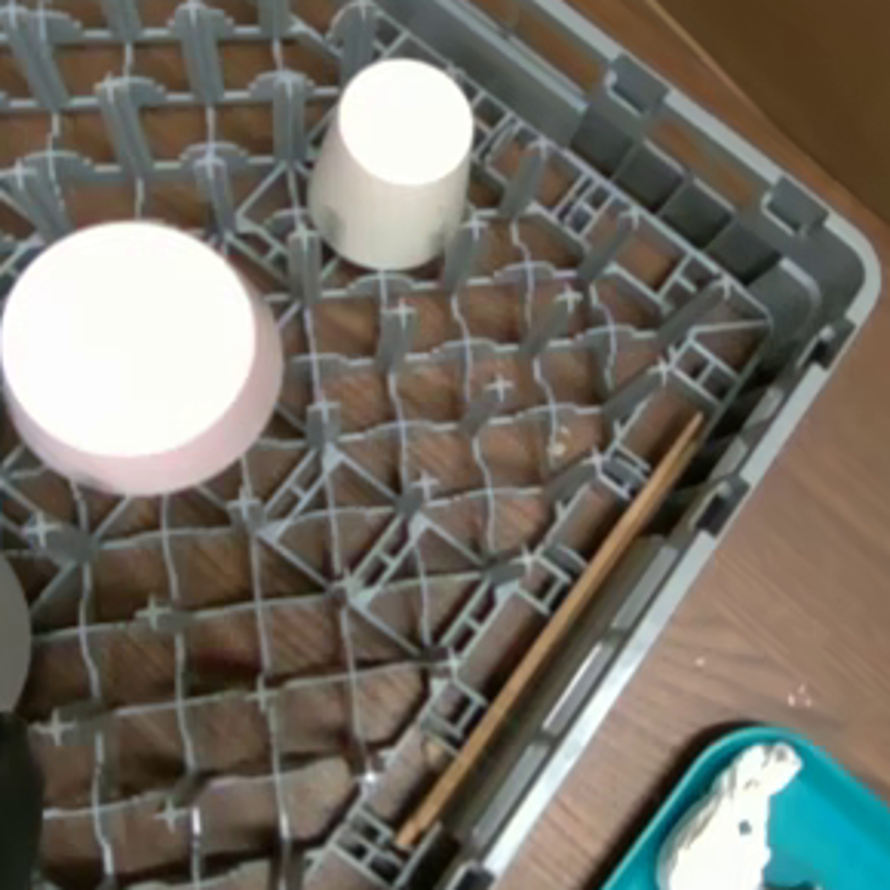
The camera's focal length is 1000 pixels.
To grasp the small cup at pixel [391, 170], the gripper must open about 6 centimetres.
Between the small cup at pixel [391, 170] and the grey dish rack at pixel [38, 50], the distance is 20 centimetres.
